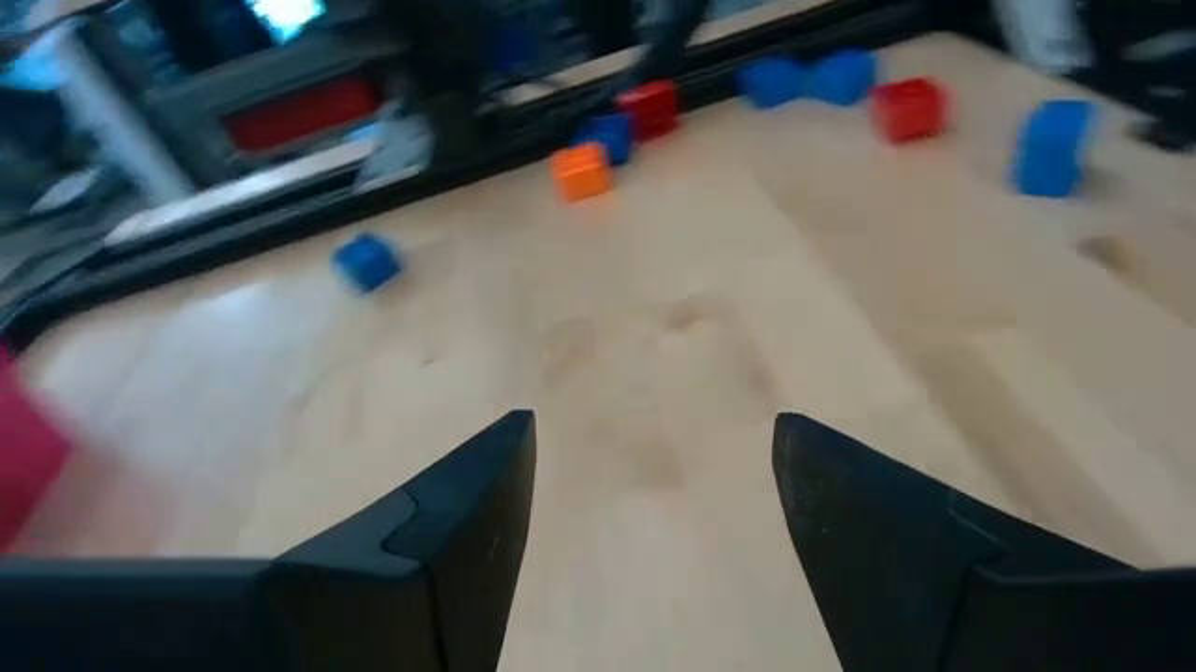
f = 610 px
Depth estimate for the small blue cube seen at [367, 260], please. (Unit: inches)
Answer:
It's roughly 14.6 in from the lens.
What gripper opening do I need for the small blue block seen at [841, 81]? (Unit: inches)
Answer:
That'd be about 1.7 in.
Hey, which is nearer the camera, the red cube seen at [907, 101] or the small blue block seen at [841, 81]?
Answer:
Should be the red cube.
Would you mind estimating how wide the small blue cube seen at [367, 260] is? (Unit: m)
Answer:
That'd be about 0.032 m.
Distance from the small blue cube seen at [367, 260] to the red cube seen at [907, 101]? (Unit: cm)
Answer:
Looks like 32.4 cm.
